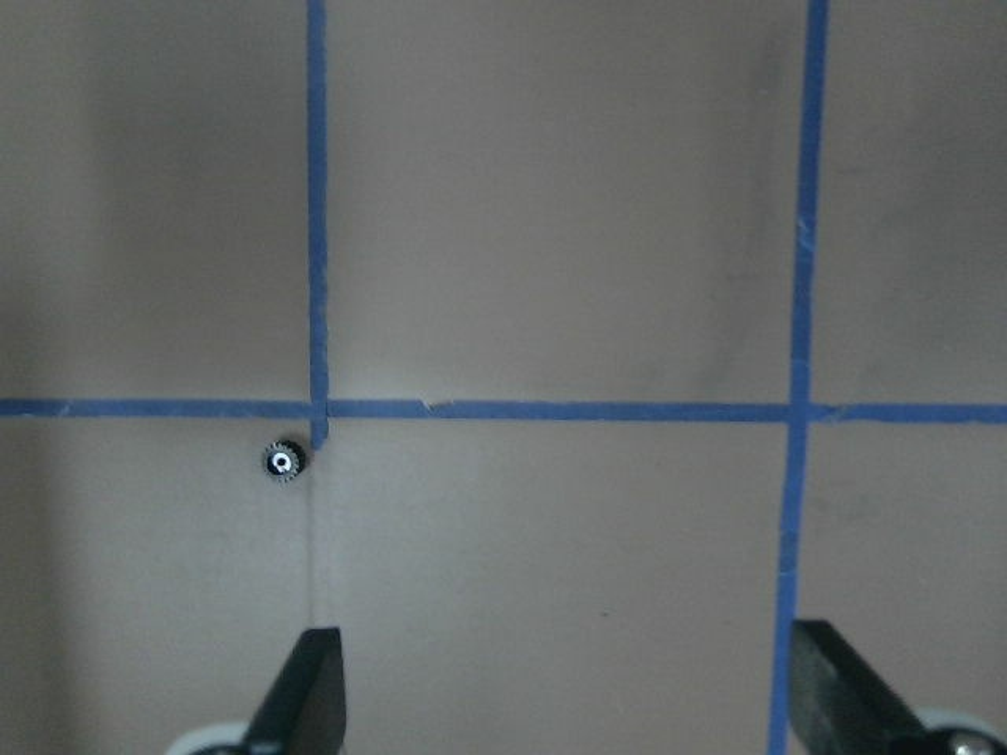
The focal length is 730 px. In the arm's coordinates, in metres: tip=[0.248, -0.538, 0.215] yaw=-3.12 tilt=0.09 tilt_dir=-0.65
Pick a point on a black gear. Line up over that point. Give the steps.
Black gear: pixel (285, 460)
Going straight down, the gripper lands at: (562, 474)
Gap right in the picture ≈ -0.146 m
Gap up in the picture ≈ 0.010 m
Picture right, in the arm's axes = (cos(yaw), sin(yaw)) = (cos(-3.12), sin(-3.12)) = (-1.000, -0.022)
Picture up, in the arm's axes = (-sin(yaw), cos(yaw)) = (0.022, -1.000)
Move = gap right × picture right + gap up × picture up = -0.146 × (-1.000, -0.022) + 0.010 × (0.022, -1.000) = (0.146, -0.007) m
Target = tip + move = (0.248, -0.538) + (0.146, -0.007) = (0.394, -0.545) m
Length of the move = √(0.146² + (-0.007)²) = 0.146 m
Lined up already (within 0.02 m)? 0.146 ≥ 0.02, so no
